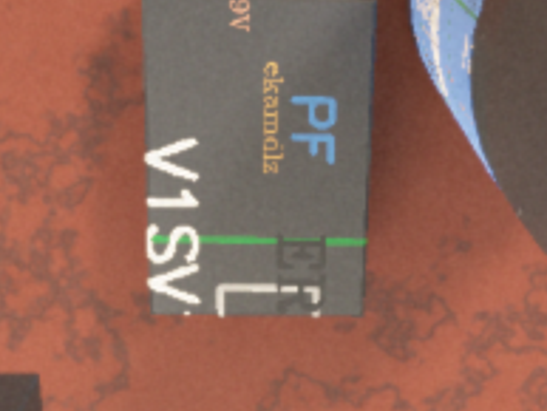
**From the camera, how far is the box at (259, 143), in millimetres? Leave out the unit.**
228

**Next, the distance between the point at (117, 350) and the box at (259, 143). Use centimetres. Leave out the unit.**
7.0

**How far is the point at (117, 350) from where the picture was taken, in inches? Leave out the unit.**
10.7

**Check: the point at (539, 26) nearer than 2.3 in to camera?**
No.

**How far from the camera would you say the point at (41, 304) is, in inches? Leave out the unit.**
10.5

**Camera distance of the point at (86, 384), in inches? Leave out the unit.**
10.8

